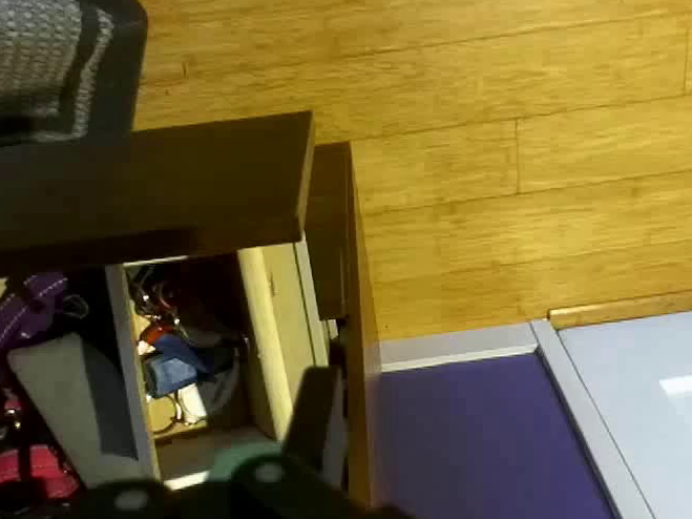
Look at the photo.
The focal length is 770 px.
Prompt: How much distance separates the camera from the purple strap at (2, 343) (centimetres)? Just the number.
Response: 54.5

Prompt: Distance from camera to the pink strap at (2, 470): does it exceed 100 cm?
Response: no

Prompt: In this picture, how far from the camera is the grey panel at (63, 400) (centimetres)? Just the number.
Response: 53.6

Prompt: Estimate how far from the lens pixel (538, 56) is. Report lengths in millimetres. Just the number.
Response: 1327

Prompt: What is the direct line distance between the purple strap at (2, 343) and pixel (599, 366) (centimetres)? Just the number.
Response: 110.1

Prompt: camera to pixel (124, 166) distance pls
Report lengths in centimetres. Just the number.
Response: 51.5

